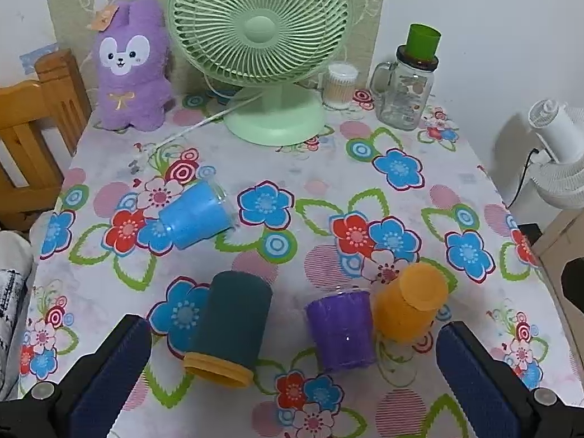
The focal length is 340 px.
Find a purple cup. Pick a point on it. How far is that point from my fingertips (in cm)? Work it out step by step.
Where the fingertips would meet: at (290, 308), depth ≈ 13.1 cm
Purple cup: at (342, 330), depth ≈ 30.1 cm
Forward = object depth - fingertip depth = 30.1 - 13.1 = 17.0 cm
Right of the fingertips ≈ 4.7 cm
Down from the fingertips ≈ 6.7 cm
Straight-line distance = √(forward² + right² + down²) = √(17.0² + 4.7² + 6.7²) = 18.9 cm
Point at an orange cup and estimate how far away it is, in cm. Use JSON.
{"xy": [409, 302], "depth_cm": 29.8}
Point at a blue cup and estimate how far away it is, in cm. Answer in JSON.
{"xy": [196, 216], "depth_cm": 37.5}
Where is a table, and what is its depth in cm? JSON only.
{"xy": [467, 177], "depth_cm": 52.3}
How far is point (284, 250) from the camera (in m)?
0.42
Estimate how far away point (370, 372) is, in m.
0.33
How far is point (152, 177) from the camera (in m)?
0.48
